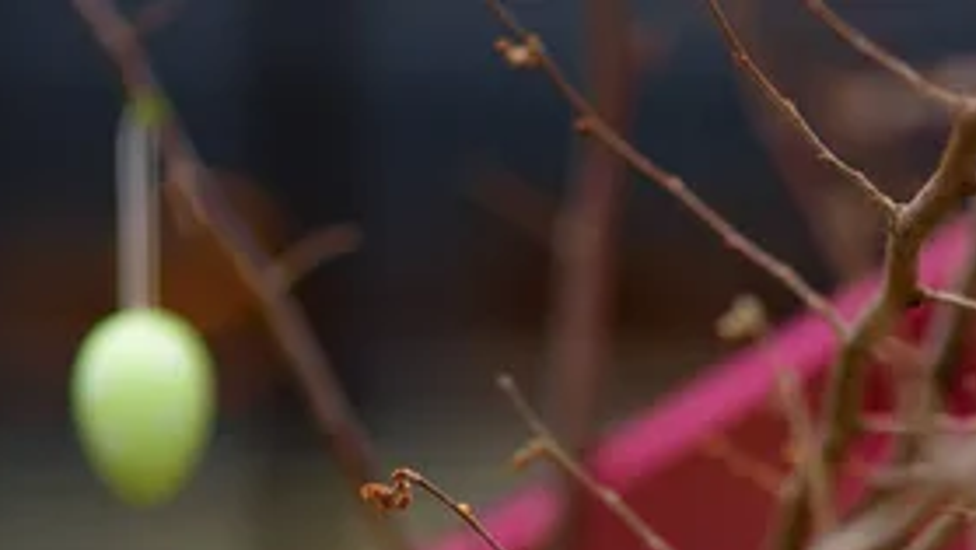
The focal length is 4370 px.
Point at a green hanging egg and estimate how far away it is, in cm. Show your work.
Location: (145, 404)
Opposite edges: (141, 310), (145, 502)
Span in pixels = sqrt((145 - 141)^2 + (502 - 310)^2) = 192 px
True span: about 5.9 cm
Distance from the camera = focal length * true span / span in pixels = 4370 * 5.9 / 192 = 134.3 cm
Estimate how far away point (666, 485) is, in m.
1.531
